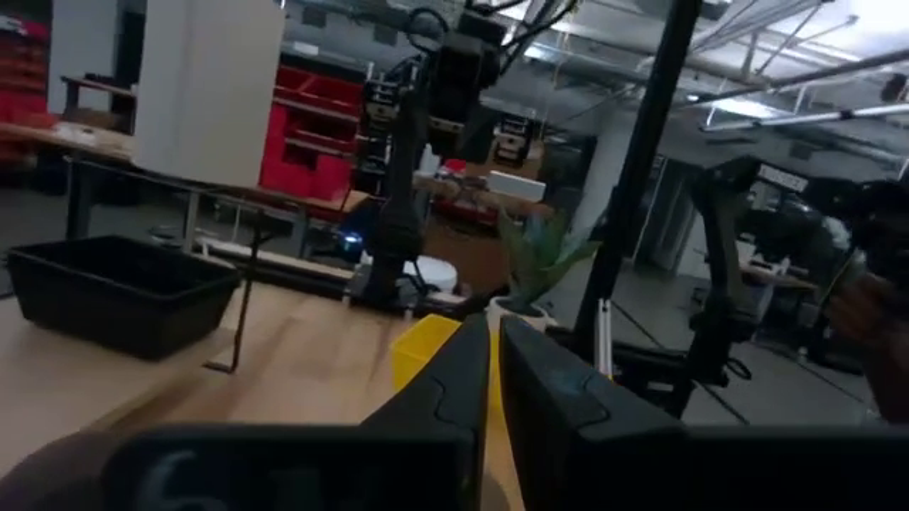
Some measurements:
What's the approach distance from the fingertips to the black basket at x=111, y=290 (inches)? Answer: 9.5in
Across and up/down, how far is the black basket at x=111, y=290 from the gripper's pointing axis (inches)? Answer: Left by 11.5in, down by 3.7in
